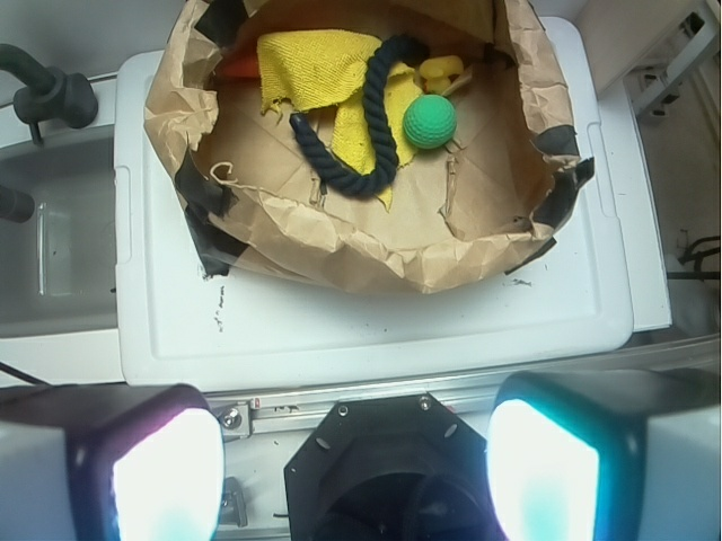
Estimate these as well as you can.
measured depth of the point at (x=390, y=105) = 30.2 centimetres
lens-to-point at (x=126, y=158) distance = 31.6 centimetres
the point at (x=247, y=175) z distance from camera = 30.8 centimetres
